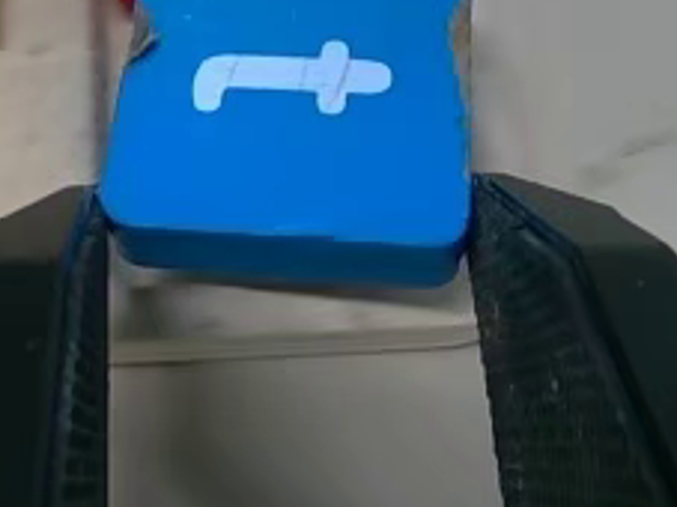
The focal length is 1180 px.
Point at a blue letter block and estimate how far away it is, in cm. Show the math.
Pixel: (293, 105)
Edge pixels: (117, 105), (466, 117)
Size in the image = √((466 - 117)² + (117 - 105)²) = 349 px
Physical size ≈ 2.8 cm
Depth = focal length · physical size / size in the image = 1180 · 2.8 / 349 = 9.5 cm
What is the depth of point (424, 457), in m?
0.102
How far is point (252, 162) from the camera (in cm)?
9.4
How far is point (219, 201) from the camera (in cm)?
9.2
